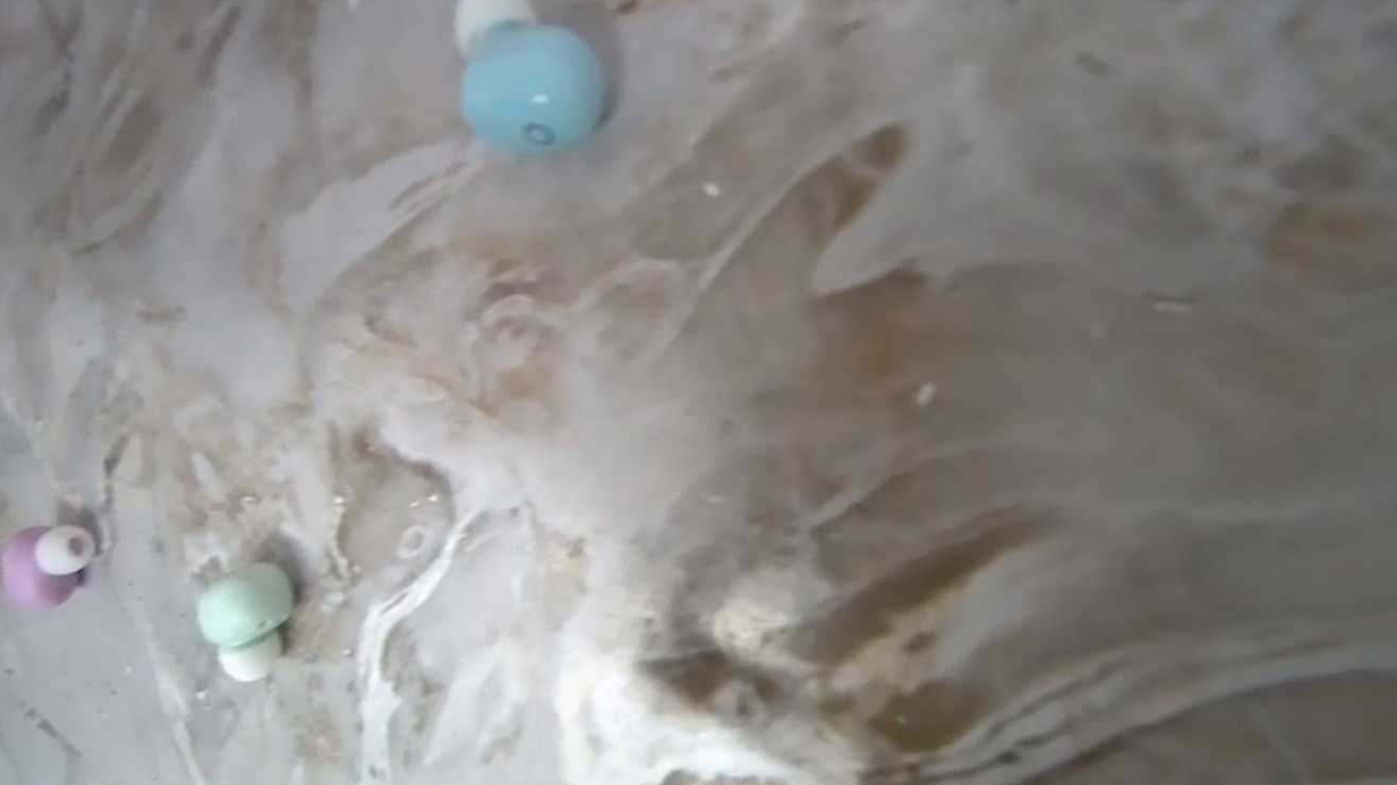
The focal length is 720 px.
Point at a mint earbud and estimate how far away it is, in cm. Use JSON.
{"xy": [244, 611], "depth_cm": 15.1}
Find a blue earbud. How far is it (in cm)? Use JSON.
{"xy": [532, 86], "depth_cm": 9.9}
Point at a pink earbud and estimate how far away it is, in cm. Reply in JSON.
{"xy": [29, 575], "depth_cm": 18.9}
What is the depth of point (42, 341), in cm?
19.1
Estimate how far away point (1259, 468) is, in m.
0.080
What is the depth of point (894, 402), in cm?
9.7
